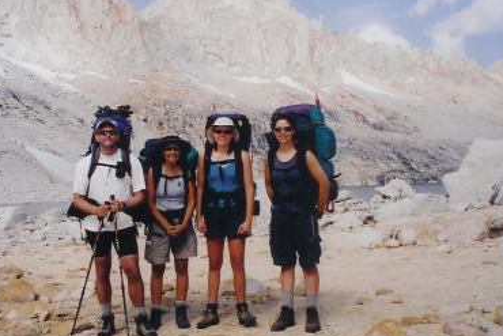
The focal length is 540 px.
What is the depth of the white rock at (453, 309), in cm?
580.9
